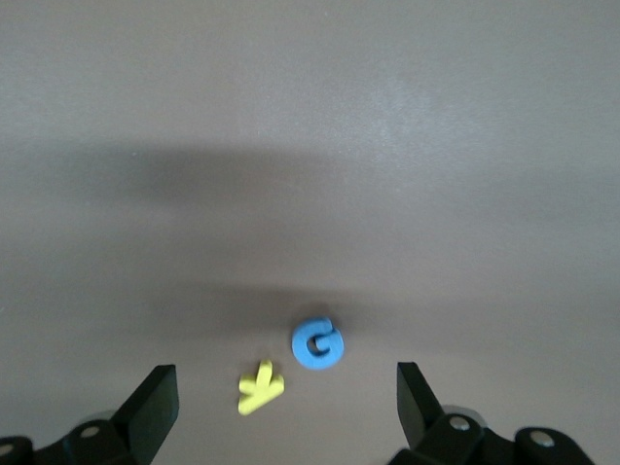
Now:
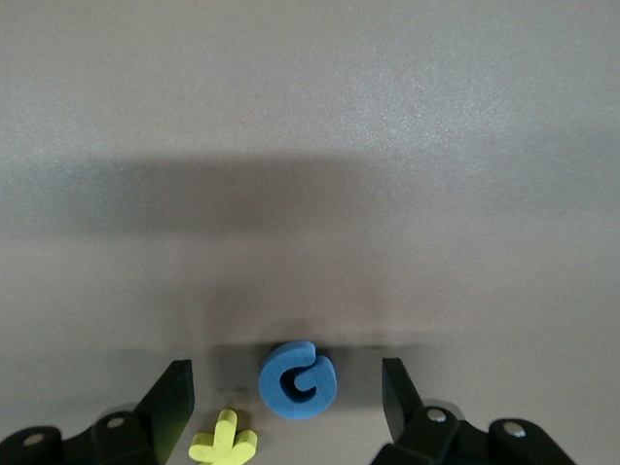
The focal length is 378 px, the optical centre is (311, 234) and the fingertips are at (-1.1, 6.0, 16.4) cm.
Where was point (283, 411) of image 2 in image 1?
[307, 363]
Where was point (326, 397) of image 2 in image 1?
[336, 355]
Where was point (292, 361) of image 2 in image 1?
[316, 330]
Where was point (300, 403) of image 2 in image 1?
[319, 358]
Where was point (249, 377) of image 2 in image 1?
[281, 337]
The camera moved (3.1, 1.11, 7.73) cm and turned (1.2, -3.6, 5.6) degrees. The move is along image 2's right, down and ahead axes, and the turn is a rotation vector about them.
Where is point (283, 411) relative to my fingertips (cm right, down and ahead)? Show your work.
Match in image 1: (307, 363)
Lens distortion: small
With the camera's turn undone = (307, 363) rotated by (-1.2, 3.6, -5.6) degrees = (344, 371)
Shift in x = 344 - 283 = 61 px
Pixels from centre = 344 - 311 = 33 px
Depth = (focal length * move right - pixels from centre * move ahead) / shift = (378 * 3.1 - 33 * 7.73) / 61 = (1171.8 - 255.09) / 61 = 916.71 / 61 = 15.0 cm
Right of the camera = (x - centre x) * depth / focal length = (283 - 311) * 15.0 / 378 = -1.1 cm
Down from the camera = (y - centre y) * depth / focal length = (411 - 234) * 15.0 / 378 = 7.0 cm
Offset = (right, down, depth) - fingertips = (-1.1, 7.0, 15.0) - (-1.1, 6.0, 16.4) = (0.0, 1.0, -1.4) cm
If I closed now, would that point be between the fingertips? yes
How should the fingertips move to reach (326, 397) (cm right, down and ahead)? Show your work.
Match in image 1: (336, 355)
Lens distortion: small
With the camera's turn undone = (336, 355) rotated by (-1.2, 3.6, -5.6) degrees = (372, 360)
Shift in x = 372 - 326 = 46 px
Pixels from centre = 372 - 311 = 61 px
Depth = (focal length * move right - pixels from centre * move ahead) / shift = (378 * 3.1 - 61 * 7.73) / 46 = (1171.8 - 471.53) / 46 = 700.27 / 46 = 15.2 cm
Right of the camera = (x - centre x) * depth / focal length = (326 - 311) * 15.2 / 378 = 0.6 cm
Down from the camera = (y - centre y) * depth / focal length = (397 - 234) * 15.2 / 378 = 6.6 cm
Offset = (right, down, depth) - fingertips = (0.6, 6.6, 15.2) - (-1.1, 6.0, 16.4) = (1.7, 0.6, -1.2) cm
If I closed now, would that point be between the fingertips? yes
